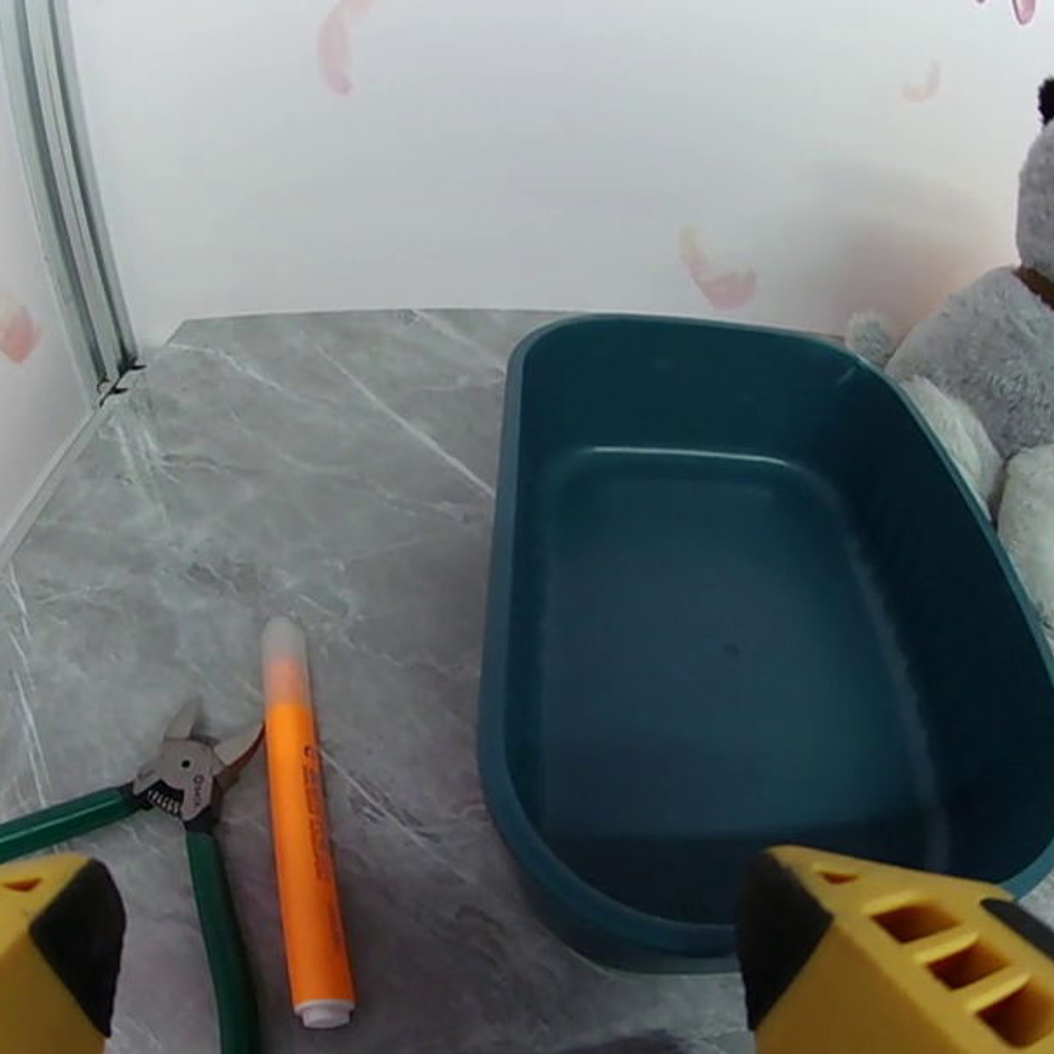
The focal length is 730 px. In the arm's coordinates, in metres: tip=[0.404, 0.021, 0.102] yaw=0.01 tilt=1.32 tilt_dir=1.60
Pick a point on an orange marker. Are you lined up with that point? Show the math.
Orange marker: at (302, 817)
Going straight down, the gripper lands at: (457, 1018)
Error right in the image ≈ -0.041 m
Error up in the image ≈ 0.055 m
Image right, in the arm's axes = (cos(yaw), sin(yaw)) = (cos(0.01), sin(0.01)) = (1.000, 0.010)
Image up, in the arm's axes = (-sin(yaw), cos(yaw)) = (-0.010, 1.000)
Move = error right * image right + error up * image up = -0.041 * (1.000, 0.010) + 0.055 * (-0.010, 1.000) = (-0.042, 0.055) m
New position = tip + move = (0.404, 0.021) + (-0.042, 0.055) = (0.362, 0.076) m
Distance to move = sqrt((-0.042)^2 + 0.055^2) = 0.069 m
Lined up (within 0.02 m)? 0.069 >= 0.02, so no
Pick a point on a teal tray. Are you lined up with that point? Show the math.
Teal tray: at (496, 696)
Going straight down, the gripper lands at: (457, 1018)
Error right in the image ≈ 0.011 m
Error up in the image ≈ 0.056 m
Image right, in the arm's axes = (cos(yaw), sin(yaw)) = (cos(0.01), sin(0.01)) = (1.000, 0.010)
Image up, in the arm's axes = (-sin(yaw), cos(yaw)) = (-0.010, 1.000)
Move = error right * image right + error up * image up = 0.011 * (1.000, 0.010) + 0.056 * (-0.010, 1.000) = (0.010, 0.056) m
New position = tip + move = (0.404, 0.021) + (0.010, 0.056) = (0.414, 0.077) m
Distance to move = sqrt(0.010^2 + 0.056^2) = 0.057 m
Lined up (within 0.02 m)? 0.057 >= 0.02, so no
